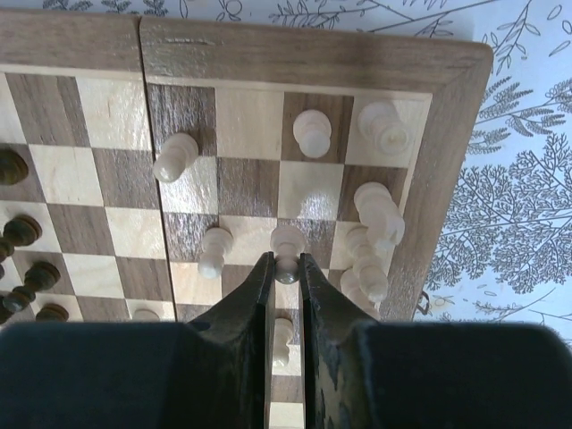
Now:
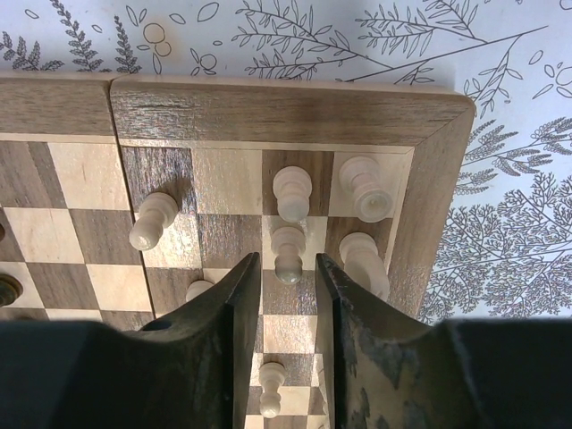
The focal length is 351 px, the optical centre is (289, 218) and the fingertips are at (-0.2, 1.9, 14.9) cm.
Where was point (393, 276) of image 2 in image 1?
[406, 226]
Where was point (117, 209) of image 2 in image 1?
[139, 150]
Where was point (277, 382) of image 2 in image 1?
[286, 336]
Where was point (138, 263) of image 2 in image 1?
[156, 207]
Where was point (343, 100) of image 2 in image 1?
[366, 43]
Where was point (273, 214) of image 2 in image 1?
[292, 160]
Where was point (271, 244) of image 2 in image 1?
[287, 192]
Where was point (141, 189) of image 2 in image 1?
[163, 130]
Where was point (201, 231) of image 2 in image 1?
[219, 175]
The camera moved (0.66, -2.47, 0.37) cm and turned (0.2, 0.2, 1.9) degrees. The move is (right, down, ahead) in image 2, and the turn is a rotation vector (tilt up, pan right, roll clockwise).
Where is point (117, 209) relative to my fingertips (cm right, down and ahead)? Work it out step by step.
Same point in image 1: (139, 150)
Lens distortion: small
With the camera's turn undone = (139, 150) rotated by (-0.2, -0.2, -1.9) degrees = (135, 156)
Disparity in y = 156 − 209 = -53 px
Pixels from centre = 156 − 218 = -62 px
Depth = (focal length × move down − pixels from centre × move ahead) / disparity = (351 × (-2.47) − (-62) × 0.37) / (-53) = (-866.97 − (-22.94)) / (-53) = -844.03 / (-53) = 15.9 cm
Right of the camera = (x − centre x) × depth / focal length = (117 − 289) × 15.9 / 351 = -7.8 cm
Down from the camera = (y − centre y) × depth / focal length = (209 − 218) × 15.9 / 351 = -0.4 cm
Offset = (right, down, depth) − fingertips = (-7.8, -0.4, 15.9) − (-0.2, 1.9, 14.9) = (-7.6, -2.3, 1.0) cm
If I closed now, would that point be between the fingertips? no
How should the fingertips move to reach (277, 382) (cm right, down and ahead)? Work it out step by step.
Same point in image 1: (286, 336)
Lens distortion: small
With the camera's turn undone = (286, 336) rotated by (-0.2, -0.2, -1.9) degrees = (289, 337)
Disparity in y = 337 − 382 = -45 px
Pixels from centre = 337 − 218 = 119 px
Depth = (focal length × move down − pixels from centre × move ahead) / disparity = (351 × (-2.47) − 119 × 0.37) / (-45) = (-866.97 − 44.03) / (-45) = -911 / (-45) = 20.2 cm
Right of the camera = (x − centre x) × depth / focal length = (277 − 289) × 20.2 / 351 = -0.7 cm
Down from the camera = (y − centre y) × depth / focal length = (382 − 218) × 20.2 / 351 = 9.4 cm
Offset = (right, down, depth) − fingertips = (-0.7, 9.4, 20.2) − (-0.2, 1.9, 14.9) = (-0.5, 7.5, 5.3) cm
If I closed now, would that point be between the fingertips? no
